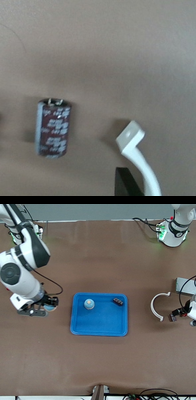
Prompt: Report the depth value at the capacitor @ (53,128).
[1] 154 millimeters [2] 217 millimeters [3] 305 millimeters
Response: 2

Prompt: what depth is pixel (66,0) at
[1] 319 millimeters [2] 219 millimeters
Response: 2

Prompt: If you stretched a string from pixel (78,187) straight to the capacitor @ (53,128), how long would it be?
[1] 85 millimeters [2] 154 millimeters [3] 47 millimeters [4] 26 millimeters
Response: 1

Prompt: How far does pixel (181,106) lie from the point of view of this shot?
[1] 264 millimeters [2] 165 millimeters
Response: 1

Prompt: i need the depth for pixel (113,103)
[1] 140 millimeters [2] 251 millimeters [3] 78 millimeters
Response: 2

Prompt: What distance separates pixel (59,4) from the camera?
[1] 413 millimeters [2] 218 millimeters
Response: 2

